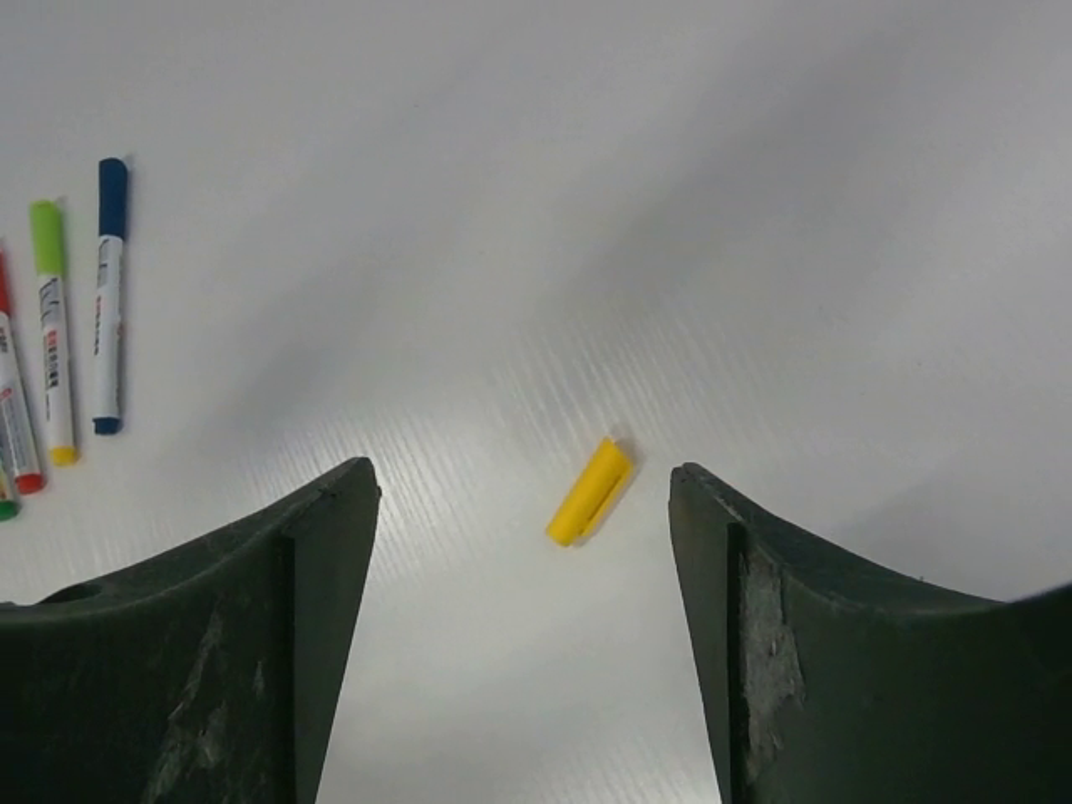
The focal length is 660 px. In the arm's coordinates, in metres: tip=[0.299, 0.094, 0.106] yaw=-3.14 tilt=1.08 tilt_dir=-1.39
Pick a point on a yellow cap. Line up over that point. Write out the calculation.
Yellow cap: pixel (608, 469)
Going straight down, the gripper lands at: (624, 485)
Gap right in the picture ~ -0.005 m
Gap up in the picture ~ 0.006 m
Picture right, in the arm's axes = (cos(yaw), sin(yaw)) = (cos(-3.14), sin(-3.14)) = (-1.000, -0.002)
Picture up, in the arm's axes = (-sin(yaw), cos(yaw)) = (0.002, -1.000)
Move = gap right * picture right + gap up * picture up = -0.005 * (-1.000, -0.002) + 0.006 * (0.002, -1.000) = (0.005, -0.006) m
Target = tip + move = (0.299, 0.094) + (0.005, -0.006) = (0.304, 0.088) m
Distance to move = sqrt(0.005**2 + (-0.006)**2) = 0.008 m
Lined up to begin with (within 0.02 m)? 0.008 < 0.02, so yes
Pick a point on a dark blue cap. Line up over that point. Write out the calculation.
Dark blue cap: pixel (113, 168)
Going straight down, the gripper lands at: (624, 485)
Gap right in the picture ~ -0.259 m
Gap up in the picture ~ 0.161 m
Picture right, in the arm's axes = (cos(yaw), sin(yaw)) = (cos(-3.14), sin(-3.14)) = (-1.000, -0.002)
Picture up, in the arm's axes = (-sin(yaw), cos(yaw)) = (0.002, -1.000)
Move = gap right * picture right + gap up * picture up = -0.259 * (-1.000, -0.002) + 0.161 * (0.002, -1.000) = (0.259, -0.160) m
Target = tip + move = (0.299, 0.094) + (0.259, -0.160) = (0.558, -0.066) m
Distance to move = sqrt(0.259**2 + (-0.160)**2) = 0.304 m
Lined up to begin with (within 0.02 m)? 0.304 >= 0.02, so no
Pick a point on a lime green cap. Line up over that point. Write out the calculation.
Lime green cap: pixel (46, 218)
Going straight down, the gripper lands at: (624, 485)
Gap right in the picture ~ -0.301 m
Gap up in the picture ~ 0.139 m
Picture right, in the arm's axes = (cos(yaw), sin(yaw)) = (cos(-3.14), sin(-3.14)) = (-1.000, -0.002)
Picture up, in the arm's axes = (-sin(yaw), cos(yaw)) = (0.002, -1.000)
Move = gap right * picture right + gap up * picture up = -0.301 * (-1.000, -0.002) + 0.139 * (0.002, -1.000) = (0.301, -0.138) m
Target = tip + move = (0.299, 0.094) + (0.301, -0.138) = (0.600, -0.044) m
Distance to move = sqrt(0.301**2 + (-0.138)**2) = 0.331 m
Lined up to begin with (within 0.02 m)? 0.331 >= 0.02, so no
